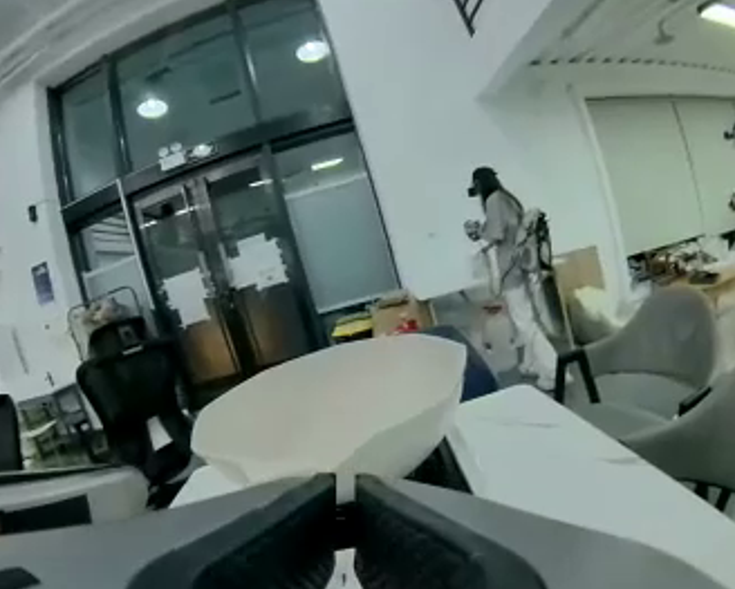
<question>For pixel x=366, y=220 and the pan located at x=337, y=401, whose distance to the camera is larger?</question>
<answer>Pixel x=366, y=220 is the farther one.</answer>
<question>The pan located at x=337, y=401 is how far from pixel x=451, y=39? Answer in m.</question>
<answer>Straight line: 3.53 m.</answer>
<question>From the camera, how far is pixel x=402, y=310? Answer in m.</question>
<answer>About 2.70 m from the camera.</answer>
<question>Estimate depth: pixel x=77, y=218. Answer in m.</question>
<answer>Maybe 3.02 m.</answer>
<question>For this image, determine the depth of pixel x=565, y=225. Answer in m.</question>
<answer>The depth is 2.92 m.</answer>
<question>Find out if pixel x=214, y=135 is farther than 1.8 m from the camera</question>
<answer>Yes.</answer>
